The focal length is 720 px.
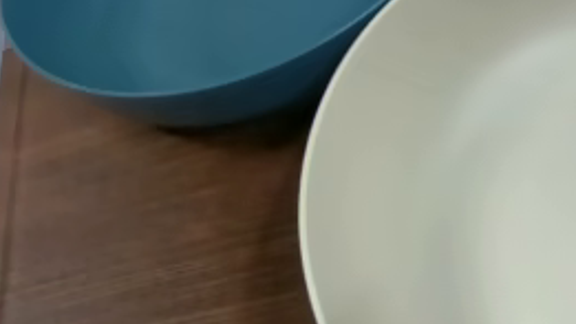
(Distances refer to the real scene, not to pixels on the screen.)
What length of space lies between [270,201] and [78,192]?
8.3cm

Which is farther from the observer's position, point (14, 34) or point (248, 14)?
point (248, 14)

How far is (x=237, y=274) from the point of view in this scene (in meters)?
0.249

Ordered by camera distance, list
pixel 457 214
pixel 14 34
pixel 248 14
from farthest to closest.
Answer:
pixel 248 14 > pixel 14 34 > pixel 457 214

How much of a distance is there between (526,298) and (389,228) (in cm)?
4.4

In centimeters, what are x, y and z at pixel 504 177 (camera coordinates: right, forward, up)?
(6.9, 23.1, -0.5)

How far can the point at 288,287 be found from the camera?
241mm

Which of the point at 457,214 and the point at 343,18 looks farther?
the point at 343,18

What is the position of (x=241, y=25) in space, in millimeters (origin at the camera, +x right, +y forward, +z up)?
(-20, 310, 60)

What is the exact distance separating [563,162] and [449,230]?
44mm

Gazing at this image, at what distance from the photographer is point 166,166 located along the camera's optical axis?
0.284 meters

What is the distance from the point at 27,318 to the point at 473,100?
17.6 centimetres

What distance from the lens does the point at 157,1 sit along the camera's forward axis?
33.4 cm

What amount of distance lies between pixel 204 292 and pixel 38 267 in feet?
0.232

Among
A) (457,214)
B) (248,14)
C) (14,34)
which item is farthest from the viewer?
(248,14)

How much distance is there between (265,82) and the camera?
23.3 cm

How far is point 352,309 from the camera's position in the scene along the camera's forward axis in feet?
0.619

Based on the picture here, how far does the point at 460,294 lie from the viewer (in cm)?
21.4

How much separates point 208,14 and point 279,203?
0.352 feet

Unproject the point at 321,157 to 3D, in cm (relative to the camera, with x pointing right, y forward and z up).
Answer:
(0.9, 20.5, 0.2)

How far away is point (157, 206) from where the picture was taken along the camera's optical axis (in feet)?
0.902

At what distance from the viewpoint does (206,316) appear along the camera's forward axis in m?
0.244
